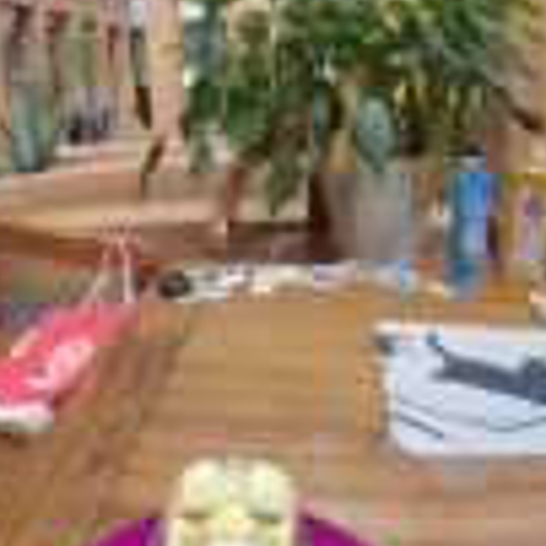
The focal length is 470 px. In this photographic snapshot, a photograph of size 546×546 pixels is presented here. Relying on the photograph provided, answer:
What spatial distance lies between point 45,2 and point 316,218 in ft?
20.508

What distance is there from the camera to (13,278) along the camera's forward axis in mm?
1892

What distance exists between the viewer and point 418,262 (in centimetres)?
111.5

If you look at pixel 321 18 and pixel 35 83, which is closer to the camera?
pixel 321 18

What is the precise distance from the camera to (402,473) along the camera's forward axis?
1.017 ft

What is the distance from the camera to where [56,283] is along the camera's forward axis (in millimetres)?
1878

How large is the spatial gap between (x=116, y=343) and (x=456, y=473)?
0.356m

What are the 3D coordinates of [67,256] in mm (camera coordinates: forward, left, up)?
(843, 387, 40)

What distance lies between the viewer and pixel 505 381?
0.410m

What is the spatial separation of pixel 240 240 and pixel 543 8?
1.473 metres

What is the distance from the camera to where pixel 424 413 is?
1.213ft

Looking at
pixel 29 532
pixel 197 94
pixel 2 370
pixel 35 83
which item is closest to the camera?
pixel 29 532

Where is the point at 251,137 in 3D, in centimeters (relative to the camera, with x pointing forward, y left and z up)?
(104.4, 4.4, 30.9)

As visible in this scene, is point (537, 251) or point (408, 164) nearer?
point (537, 251)

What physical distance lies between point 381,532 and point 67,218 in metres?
1.891

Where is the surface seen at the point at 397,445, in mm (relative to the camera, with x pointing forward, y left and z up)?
(336, -98, -128)

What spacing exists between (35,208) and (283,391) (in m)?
2.240

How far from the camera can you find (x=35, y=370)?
67.8cm

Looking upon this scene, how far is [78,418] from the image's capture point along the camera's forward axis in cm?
36.2

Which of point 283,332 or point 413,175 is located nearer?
point 283,332

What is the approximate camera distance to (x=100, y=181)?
2.153 m

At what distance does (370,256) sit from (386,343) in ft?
2.038

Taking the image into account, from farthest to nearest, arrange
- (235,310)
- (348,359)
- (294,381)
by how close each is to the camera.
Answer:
(235,310) > (348,359) > (294,381)
